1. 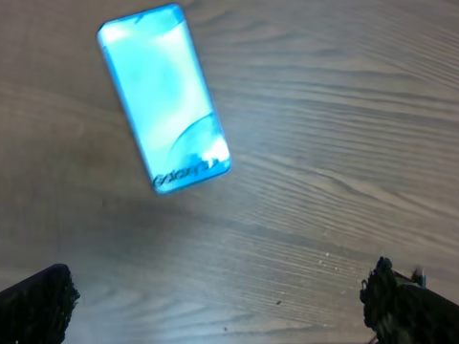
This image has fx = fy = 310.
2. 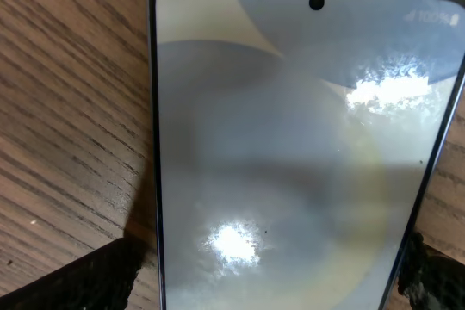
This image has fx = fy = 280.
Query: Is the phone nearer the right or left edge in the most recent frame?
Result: right
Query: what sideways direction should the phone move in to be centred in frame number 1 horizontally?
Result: right
